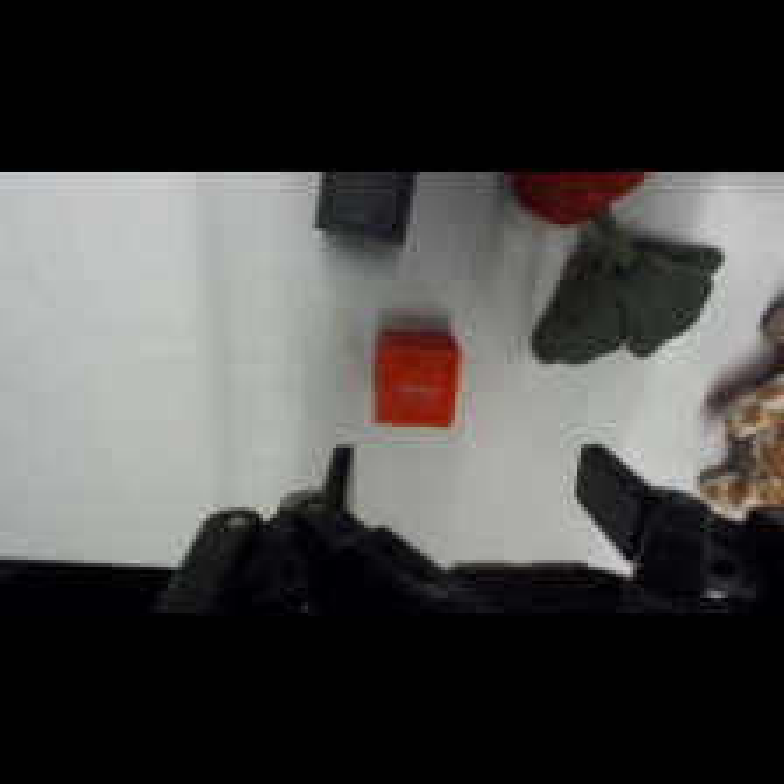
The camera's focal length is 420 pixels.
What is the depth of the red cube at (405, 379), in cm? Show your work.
Physical span ≈ 5.4 cm
Opposite edges: (376, 379), (456, 379)
Span in the image = 456 − 376 = 80 px
Distance = focal length × physical span ÷ span in the image = 420 × 5.4 ÷ 80 = 28.4 cm
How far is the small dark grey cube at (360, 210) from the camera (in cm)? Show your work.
Physical span ≈ 5.3 cm
Opposite edges: (316, 210), (407, 210)
Span in the image = 407 − 316 = 91 px
Distance = focal length × physical span ÷ span in the image = 420 × 5.3 ÷ 91 = 24.5 cm
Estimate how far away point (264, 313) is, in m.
0.318
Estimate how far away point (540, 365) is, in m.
0.327
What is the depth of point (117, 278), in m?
0.312
